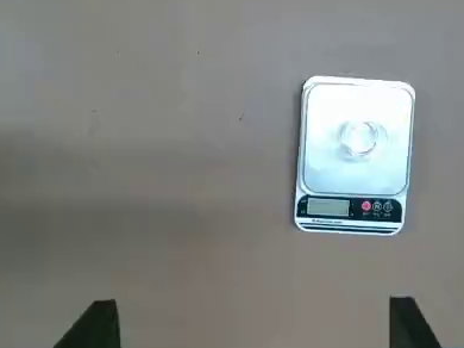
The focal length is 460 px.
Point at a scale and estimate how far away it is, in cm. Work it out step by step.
Location: (357, 122)
Opposite edges: (349, 233), (359, 79)
Size in the image = √((359 - 349)² + (233 - 79)²) = 154 px
Actual size ≈ 20.1 cm
Depth = focal length × actual size / size in the image = 460 × 20.1 / 154 = 60.0 cm
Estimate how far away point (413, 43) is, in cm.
60.9
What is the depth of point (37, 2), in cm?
58.4
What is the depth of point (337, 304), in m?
0.63
